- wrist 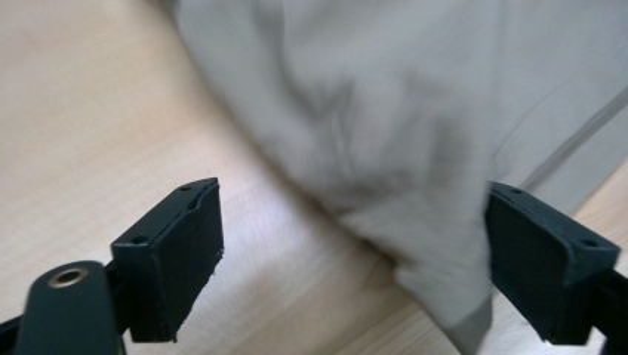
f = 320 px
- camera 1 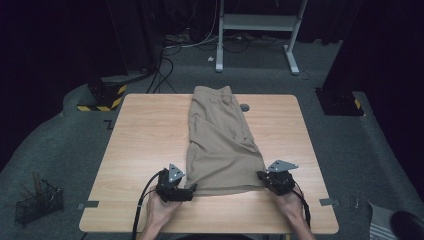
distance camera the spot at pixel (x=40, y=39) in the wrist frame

Depth: 18.5 cm.

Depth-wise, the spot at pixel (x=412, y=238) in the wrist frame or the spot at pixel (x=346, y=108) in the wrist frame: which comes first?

The spot at pixel (x=412, y=238) in the wrist frame, I think.

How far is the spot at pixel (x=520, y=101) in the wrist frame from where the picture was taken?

Looks like 15.7 cm.

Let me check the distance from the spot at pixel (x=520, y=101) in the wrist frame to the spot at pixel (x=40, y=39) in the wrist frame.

I get 26.5 cm.

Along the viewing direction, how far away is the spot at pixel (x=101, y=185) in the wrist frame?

Roughly 13.8 cm from the viewpoint.

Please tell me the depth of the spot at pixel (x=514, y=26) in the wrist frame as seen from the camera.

Approximately 18.0 cm.

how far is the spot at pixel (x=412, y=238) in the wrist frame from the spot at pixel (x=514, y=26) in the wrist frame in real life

Estimated: 15.9 cm.

